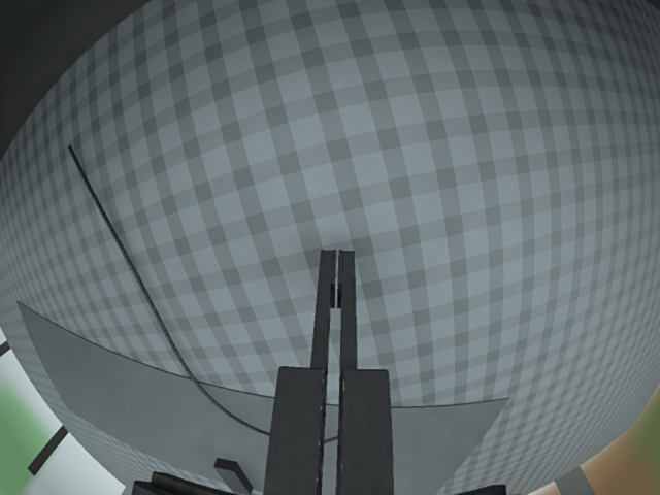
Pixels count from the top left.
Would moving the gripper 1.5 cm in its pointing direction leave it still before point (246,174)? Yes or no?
yes
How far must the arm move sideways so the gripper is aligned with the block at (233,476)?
left: 11.4 cm
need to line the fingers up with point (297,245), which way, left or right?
left
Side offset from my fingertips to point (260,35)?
left: 4.8 cm
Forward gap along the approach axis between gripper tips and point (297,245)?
1.6 cm
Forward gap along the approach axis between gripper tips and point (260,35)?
7.3 cm
